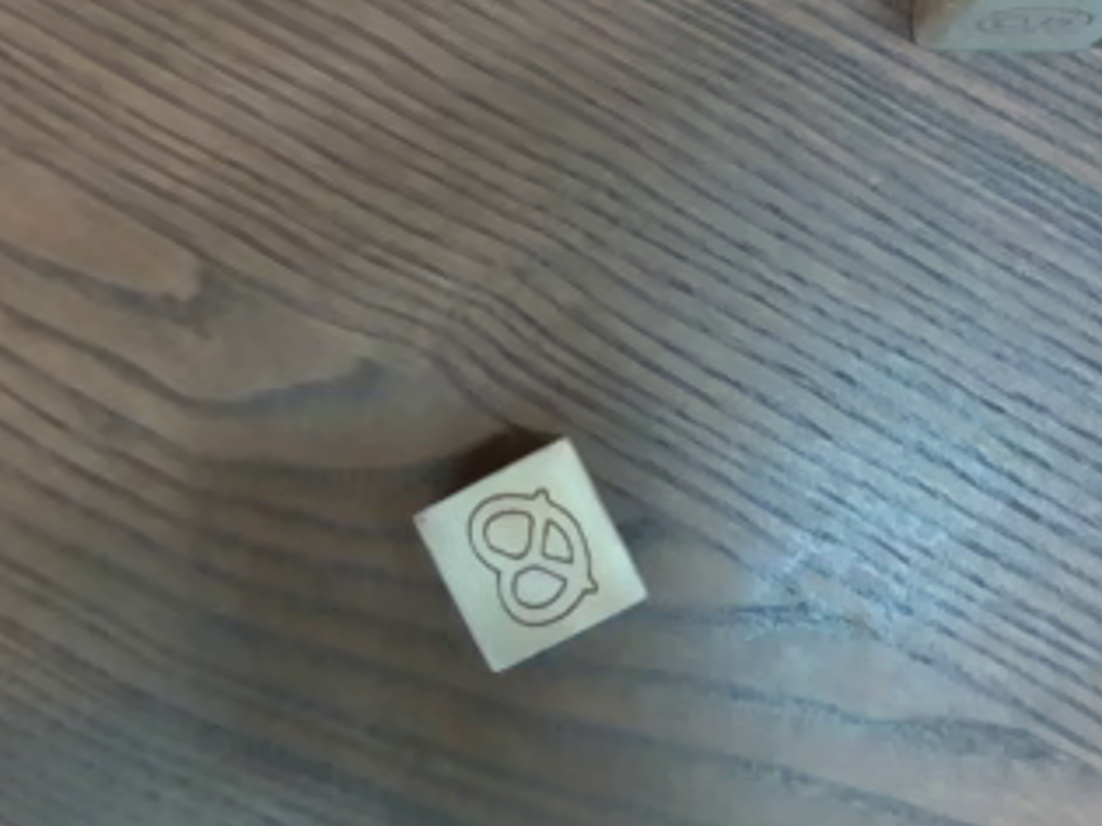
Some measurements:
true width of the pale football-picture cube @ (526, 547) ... 1.1 in
